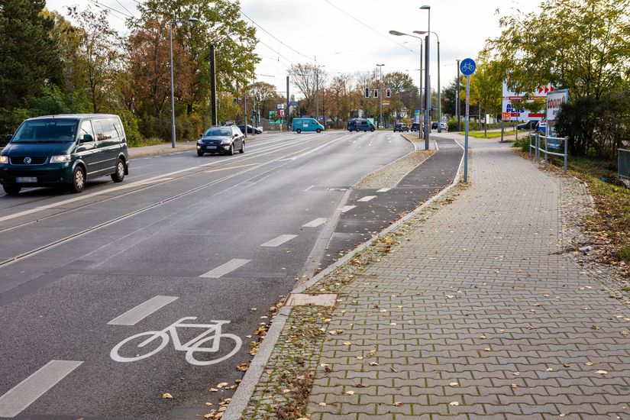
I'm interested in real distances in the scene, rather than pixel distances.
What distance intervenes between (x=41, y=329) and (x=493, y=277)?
4.72 metres

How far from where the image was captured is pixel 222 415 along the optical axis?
13.4ft

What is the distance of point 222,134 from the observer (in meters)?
34.1

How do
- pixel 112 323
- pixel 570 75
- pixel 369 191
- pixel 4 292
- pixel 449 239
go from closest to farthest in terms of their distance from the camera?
pixel 112 323, pixel 4 292, pixel 449 239, pixel 369 191, pixel 570 75

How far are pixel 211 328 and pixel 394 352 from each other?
1.81 metres

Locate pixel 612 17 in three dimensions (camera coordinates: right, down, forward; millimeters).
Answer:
(12236, -7922, 26766)

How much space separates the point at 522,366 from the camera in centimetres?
462

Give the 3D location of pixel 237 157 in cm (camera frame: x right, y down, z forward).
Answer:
(-375, -254, 3166)

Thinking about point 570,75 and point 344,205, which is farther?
point 570,75

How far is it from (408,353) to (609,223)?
23.6 feet

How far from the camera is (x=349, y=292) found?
6.80 metres

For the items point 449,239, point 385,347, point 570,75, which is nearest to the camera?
point 385,347

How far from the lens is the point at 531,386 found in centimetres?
428

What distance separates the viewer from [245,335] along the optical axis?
227 inches

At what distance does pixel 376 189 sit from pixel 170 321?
37.7ft

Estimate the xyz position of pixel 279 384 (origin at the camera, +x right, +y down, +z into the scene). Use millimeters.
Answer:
(-246, 1198, 4473)

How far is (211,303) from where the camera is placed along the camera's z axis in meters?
6.72

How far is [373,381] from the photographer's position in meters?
4.43

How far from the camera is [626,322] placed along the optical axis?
560cm

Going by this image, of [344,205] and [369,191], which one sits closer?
[344,205]

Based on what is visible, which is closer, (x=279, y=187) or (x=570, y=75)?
(x=279, y=187)

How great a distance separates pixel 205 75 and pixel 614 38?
3807 centimetres

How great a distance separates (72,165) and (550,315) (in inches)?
524
